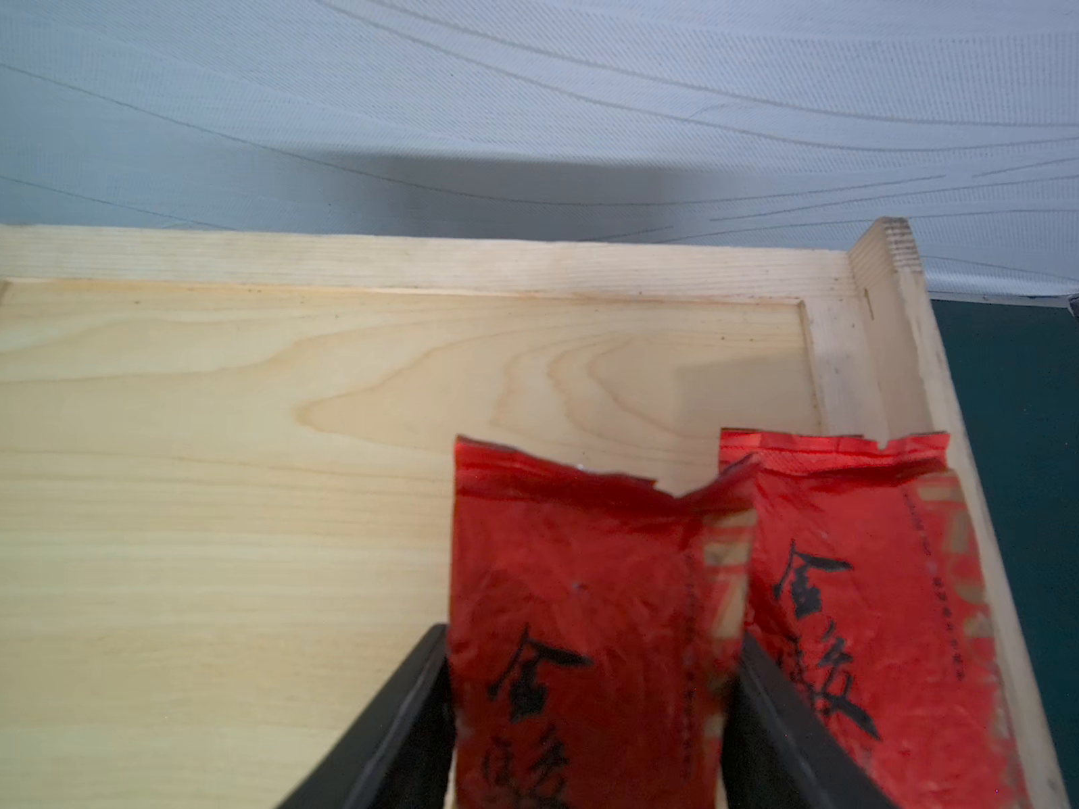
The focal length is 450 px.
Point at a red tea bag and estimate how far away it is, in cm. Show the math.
Location: (563, 685)
Edges: (450, 624), (741, 637)
Size in pixels = √((741 - 450)² + (637 - 624)²) = 291 px
True size ≈ 4.7 cm
Distance = focal length · true size / size in pixels = 450 · 4.7 / 291 = 7.3 cm
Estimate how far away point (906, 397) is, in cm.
13.0
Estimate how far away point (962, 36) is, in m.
0.234
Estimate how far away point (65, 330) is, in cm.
13.5
